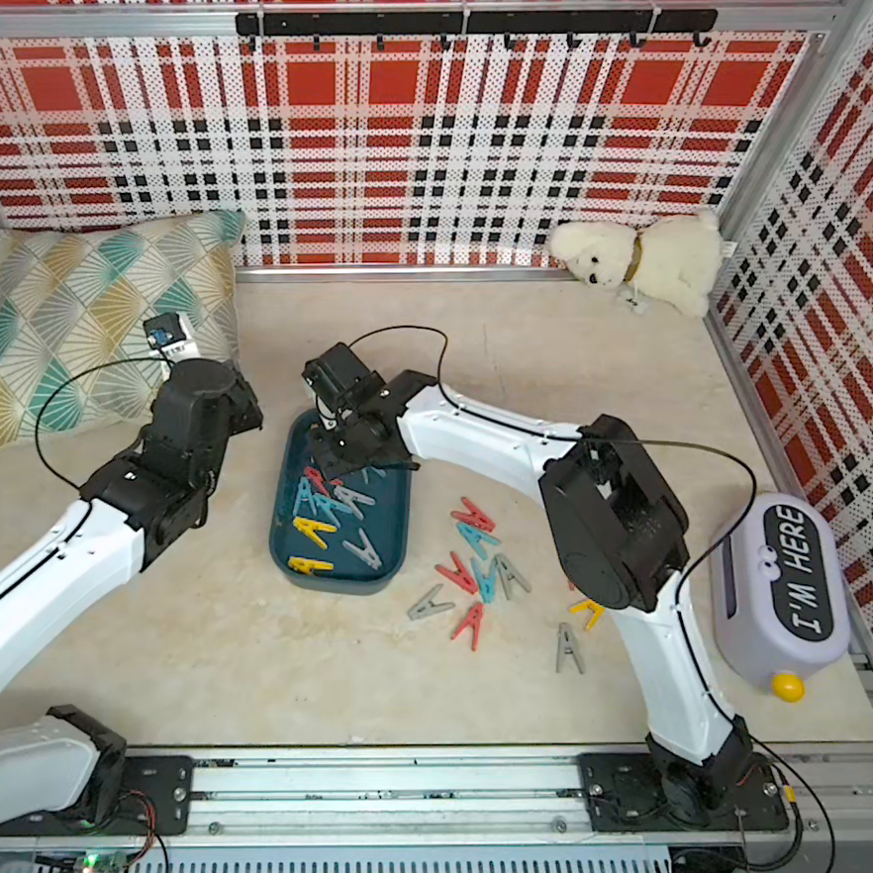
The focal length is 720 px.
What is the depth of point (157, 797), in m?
0.745
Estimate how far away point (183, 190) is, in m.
1.169
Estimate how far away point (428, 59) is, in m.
0.990
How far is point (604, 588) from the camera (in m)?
0.564
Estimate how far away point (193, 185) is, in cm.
116.3
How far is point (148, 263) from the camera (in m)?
1.029
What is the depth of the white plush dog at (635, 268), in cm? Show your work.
Edge pixels: (635, 224), (635, 312)
Physical size ≈ 14.3 cm
Size in the image = 312 - 224 = 88 px
Depth = focal length · physical size / size in the image = 720 · 14.3 / 88 = 117.0 cm
